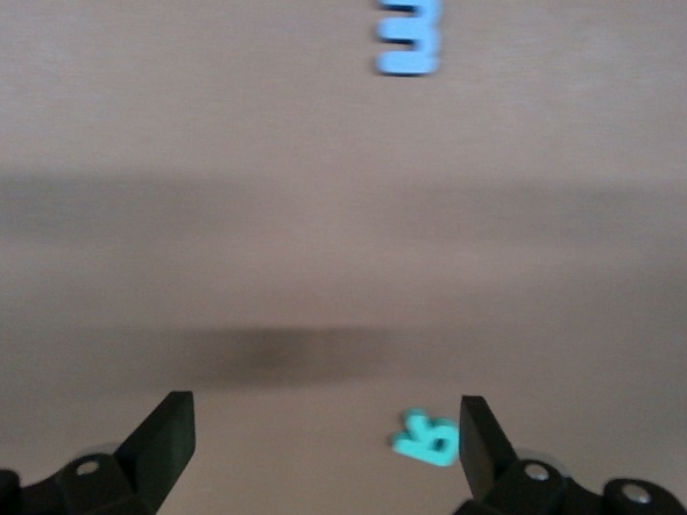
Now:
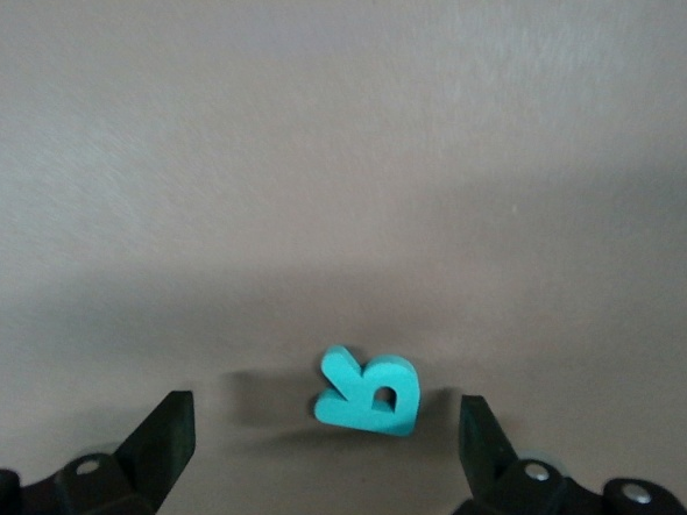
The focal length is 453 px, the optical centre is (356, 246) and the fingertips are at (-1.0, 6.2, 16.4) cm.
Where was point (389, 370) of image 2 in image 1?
[446, 430]
